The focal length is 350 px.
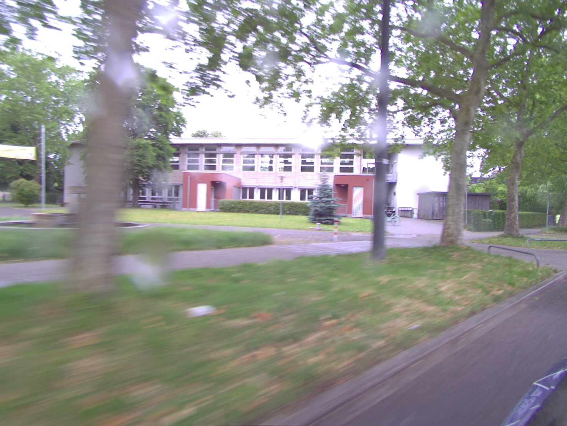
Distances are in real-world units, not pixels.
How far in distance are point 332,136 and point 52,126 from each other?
35.9m

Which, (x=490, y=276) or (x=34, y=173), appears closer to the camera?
(x=490, y=276)

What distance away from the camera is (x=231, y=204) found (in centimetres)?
3319

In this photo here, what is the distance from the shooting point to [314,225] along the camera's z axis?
22764 millimetres

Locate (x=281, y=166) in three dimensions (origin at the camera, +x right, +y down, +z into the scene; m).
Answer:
(-0.30, -6.69, 52.33)

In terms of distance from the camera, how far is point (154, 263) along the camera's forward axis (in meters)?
7.64

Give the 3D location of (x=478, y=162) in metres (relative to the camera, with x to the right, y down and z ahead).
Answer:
(14.26, -3.59, 26.69)

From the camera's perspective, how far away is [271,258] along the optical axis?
853 centimetres

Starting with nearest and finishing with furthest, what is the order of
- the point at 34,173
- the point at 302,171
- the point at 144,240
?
the point at 144,240
the point at 302,171
the point at 34,173

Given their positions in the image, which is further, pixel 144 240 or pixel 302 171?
pixel 302 171

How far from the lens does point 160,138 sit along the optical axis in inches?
1377

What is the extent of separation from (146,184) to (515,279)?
126ft

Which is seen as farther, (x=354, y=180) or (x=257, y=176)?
(x=257, y=176)

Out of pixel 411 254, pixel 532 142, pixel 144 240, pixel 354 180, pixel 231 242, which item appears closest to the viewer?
pixel 144 240

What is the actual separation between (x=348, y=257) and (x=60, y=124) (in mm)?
42809

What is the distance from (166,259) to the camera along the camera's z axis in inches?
317

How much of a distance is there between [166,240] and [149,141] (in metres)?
24.5

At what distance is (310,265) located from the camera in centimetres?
802

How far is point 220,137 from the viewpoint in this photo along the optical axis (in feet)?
159

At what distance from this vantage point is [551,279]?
28.2ft

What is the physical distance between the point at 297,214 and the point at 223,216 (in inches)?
332

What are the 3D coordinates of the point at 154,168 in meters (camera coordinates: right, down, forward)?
(-14.95, -4.88, 39.72)

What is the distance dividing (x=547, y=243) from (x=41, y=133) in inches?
2172
